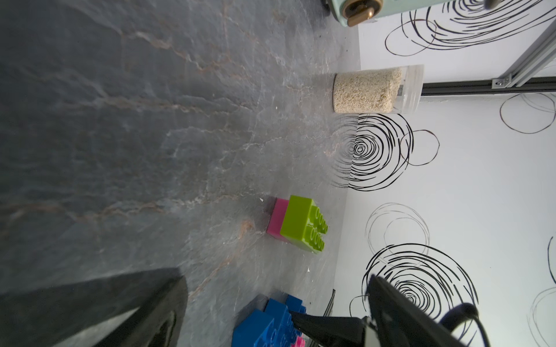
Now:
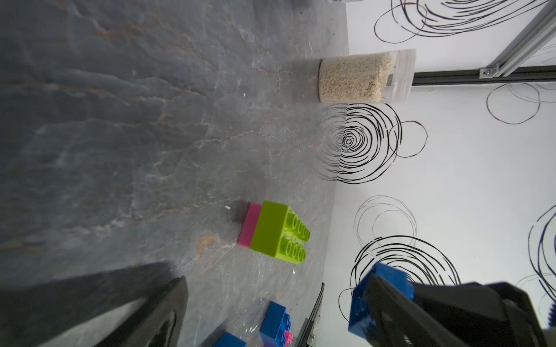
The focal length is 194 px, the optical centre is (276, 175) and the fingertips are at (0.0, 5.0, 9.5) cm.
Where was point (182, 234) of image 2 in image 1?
[232, 216]
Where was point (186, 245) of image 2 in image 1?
[234, 225]
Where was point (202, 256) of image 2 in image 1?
[243, 237]
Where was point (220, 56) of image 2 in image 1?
[262, 79]
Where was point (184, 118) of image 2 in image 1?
[238, 126]
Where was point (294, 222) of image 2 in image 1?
[316, 213]
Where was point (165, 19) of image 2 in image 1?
[231, 56]
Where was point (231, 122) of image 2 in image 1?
[267, 130]
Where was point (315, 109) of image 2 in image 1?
[330, 118]
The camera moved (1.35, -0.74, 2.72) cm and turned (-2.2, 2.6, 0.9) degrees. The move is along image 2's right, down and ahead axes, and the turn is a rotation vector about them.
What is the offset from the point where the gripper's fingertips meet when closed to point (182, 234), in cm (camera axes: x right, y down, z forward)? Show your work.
Match in image 1: (232, 216)
Lens distortion: small
Corrected for the turn = (232, 216) rotated by (2.2, -2.6, -0.9) degrees = (224, 209)
Disparity in x = 224 - 182 = 42 px
Pixels from centre = 224 - 276 = -52 px
Depth = (focal length · move right - pixels from centre · move ahead) / disparity = (194 · 1.35 - (-52) · 2.72) / 42 = (261.9 - (-141.44)) / 42 = 403.34 / 42 = 9.6 cm
Right of the camera ≈ -4.6 cm
Down from the camera ≈ 2.7 cm
Offset = (right, down, depth) - fingertips = (-4.6, 2.7, 9.6) - (0.0, 5.0, 9.5) = (-4.6, -2.3, 0.1) cm
Between the fingers? no
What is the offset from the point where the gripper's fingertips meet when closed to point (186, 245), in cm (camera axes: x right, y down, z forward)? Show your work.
Match in image 1: (234, 225)
Lens distortion: small
Corrected for the turn = (234, 225) rotated by (2.2, -2.6, -0.9) degrees = (226, 218)
Disparity in x = 226 - 186 = 40 px
Pixels from centre = 226 - 276 = -50 px
Depth = (focal length · move right - pixels from centre · move ahead) / disparity = (194 · 1.35 - (-50) · 2.72) / 40 = (261.9 - (-136)) / 40 = 397.9 / 40 = 9.9 cm
Right of the camera ≈ -4.6 cm
Down from the camera ≈ 3.4 cm
Offset = (right, down, depth) - fingertips = (-4.6, 3.4, 9.9) - (0.0, 5.0, 9.5) = (-4.6, -1.6, 0.4) cm
Between the fingers? maybe
